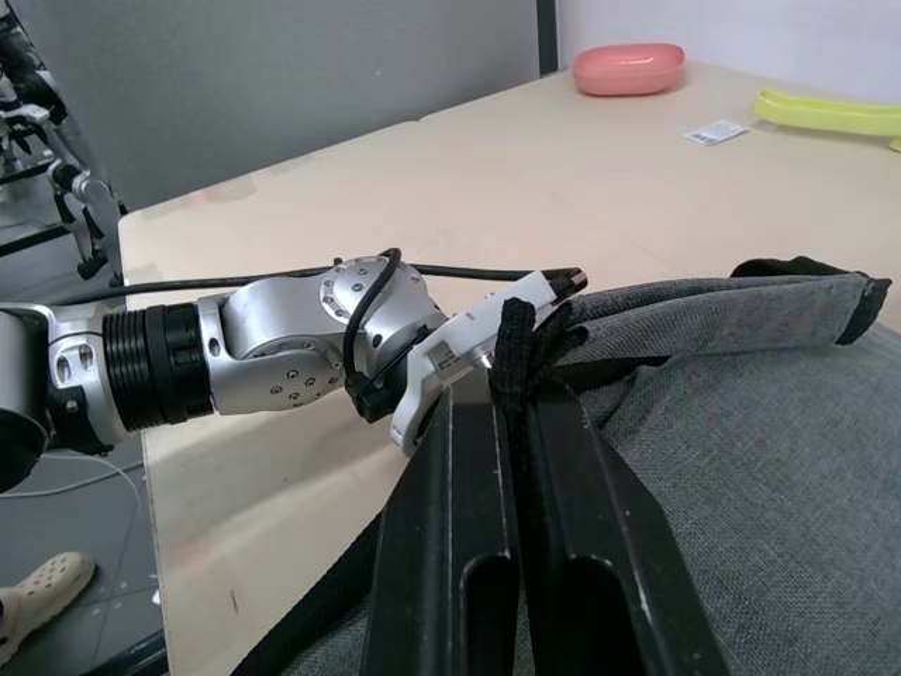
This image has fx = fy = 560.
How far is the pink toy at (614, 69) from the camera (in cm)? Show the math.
True size ≈ 13.8 cm
Edges: (573, 69), (682, 69)
Apparent size = 682 − 573 = 109 px
Distance from the camera = focal length × true size ÷ apparent size = 560 × 13.8 ÷ 109 = 70.9 cm
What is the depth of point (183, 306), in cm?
25.9
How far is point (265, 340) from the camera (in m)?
0.25
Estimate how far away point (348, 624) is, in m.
0.10
